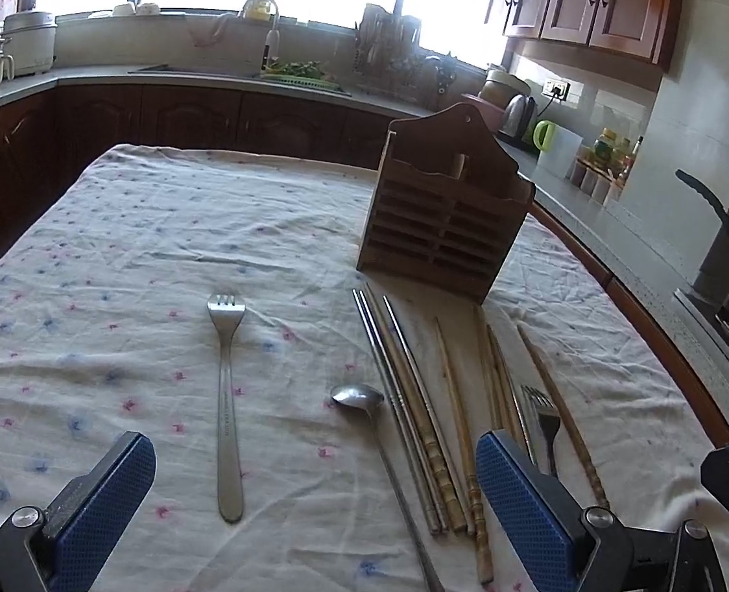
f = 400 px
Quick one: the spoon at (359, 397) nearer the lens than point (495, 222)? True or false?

True.

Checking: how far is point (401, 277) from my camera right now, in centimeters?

Approximately 41.0 centimeters.

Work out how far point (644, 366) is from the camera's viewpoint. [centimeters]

Approximately 41.8 centimeters.

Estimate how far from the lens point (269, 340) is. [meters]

Approximately 0.278 meters.

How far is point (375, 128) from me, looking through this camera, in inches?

Approximately 51.5 inches.

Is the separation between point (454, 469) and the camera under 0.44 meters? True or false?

True.

